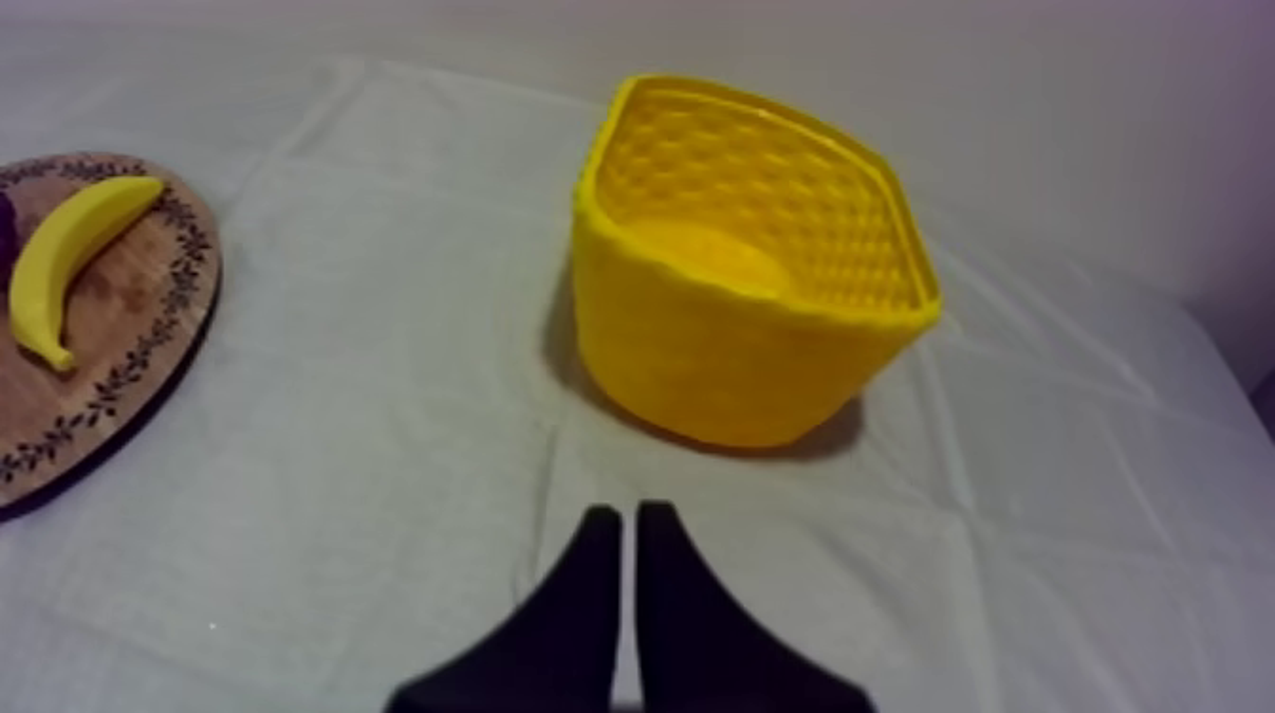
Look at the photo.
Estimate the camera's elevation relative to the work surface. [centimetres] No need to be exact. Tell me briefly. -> The camera is at 27 cm.
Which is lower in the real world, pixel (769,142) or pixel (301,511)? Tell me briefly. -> It's pixel (301,511).
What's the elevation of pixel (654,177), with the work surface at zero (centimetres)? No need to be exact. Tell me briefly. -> Its height is 4 cm.
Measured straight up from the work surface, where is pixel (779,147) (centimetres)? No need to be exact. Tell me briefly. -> Its height is 8 cm.
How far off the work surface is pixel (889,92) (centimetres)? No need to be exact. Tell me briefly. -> It's 8 cm up.
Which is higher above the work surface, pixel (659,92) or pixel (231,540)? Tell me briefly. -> It's pixel (659,92).
